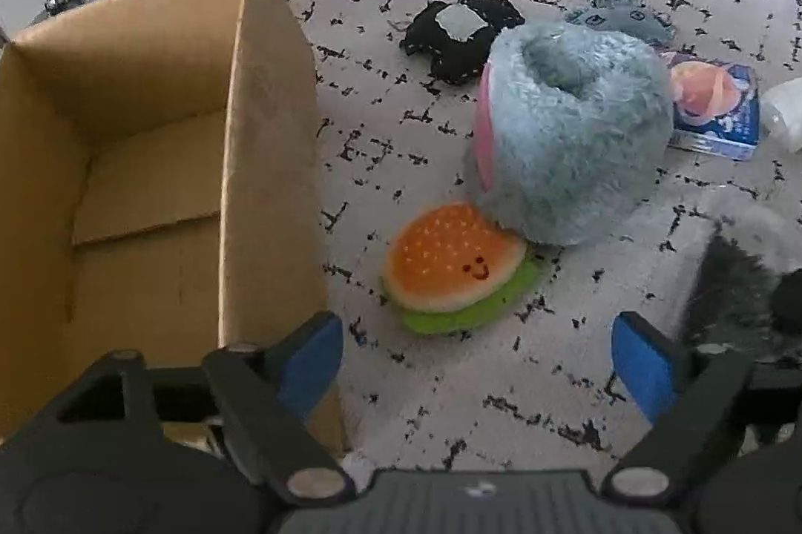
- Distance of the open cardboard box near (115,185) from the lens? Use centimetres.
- 25.4 centimetres
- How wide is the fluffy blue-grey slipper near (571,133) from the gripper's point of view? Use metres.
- 0.072 metres
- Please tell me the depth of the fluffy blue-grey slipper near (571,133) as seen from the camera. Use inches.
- 7.3 inches
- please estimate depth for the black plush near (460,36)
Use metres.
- 0.276 metres
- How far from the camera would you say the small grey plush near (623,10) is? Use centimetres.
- 28.3 centimetres
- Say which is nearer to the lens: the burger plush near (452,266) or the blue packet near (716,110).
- The burger plush
